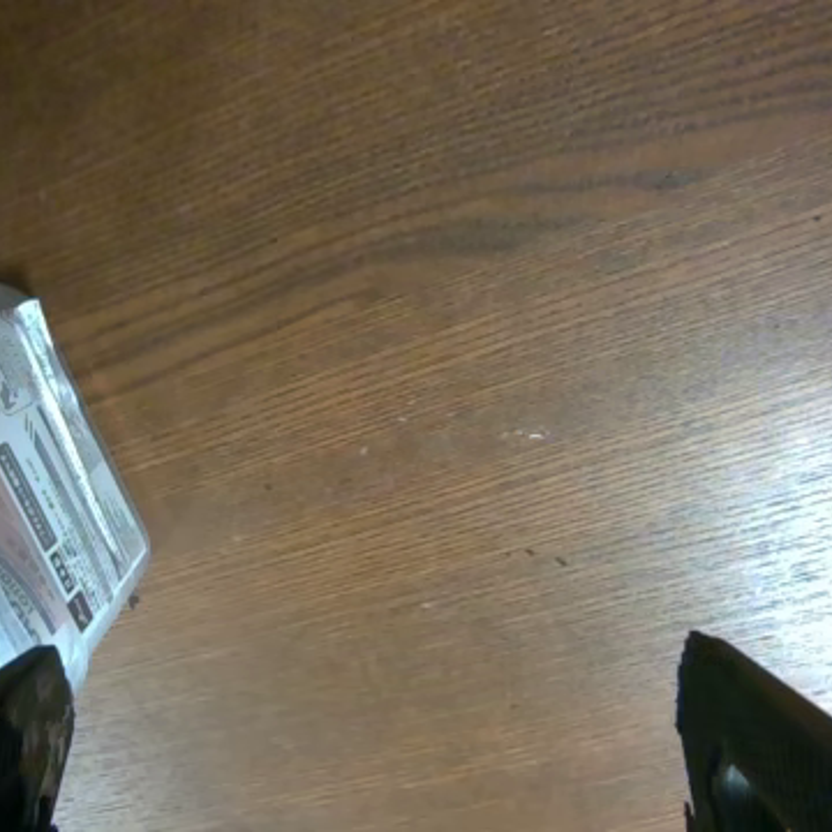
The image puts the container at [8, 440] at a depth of 203 mm.
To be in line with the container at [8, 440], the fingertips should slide 92 mm to the left.
